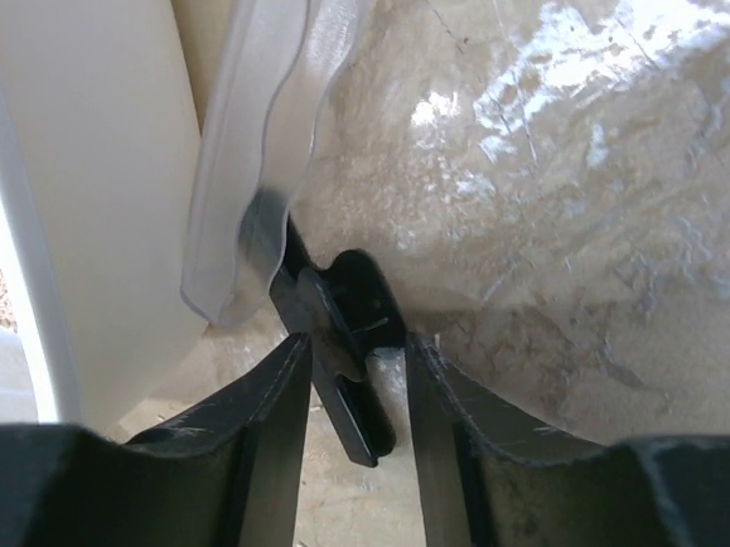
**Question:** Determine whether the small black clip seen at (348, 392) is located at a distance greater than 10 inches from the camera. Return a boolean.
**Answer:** false

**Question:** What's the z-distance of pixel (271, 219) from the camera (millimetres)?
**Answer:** ~162 millimetres

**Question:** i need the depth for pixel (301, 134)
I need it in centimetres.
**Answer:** ~15.0 centimetres

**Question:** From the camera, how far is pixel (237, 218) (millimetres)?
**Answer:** ~161 millimetres

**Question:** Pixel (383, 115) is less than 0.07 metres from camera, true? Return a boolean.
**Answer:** false

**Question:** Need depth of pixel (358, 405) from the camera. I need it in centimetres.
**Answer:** ~16.2 centimetres

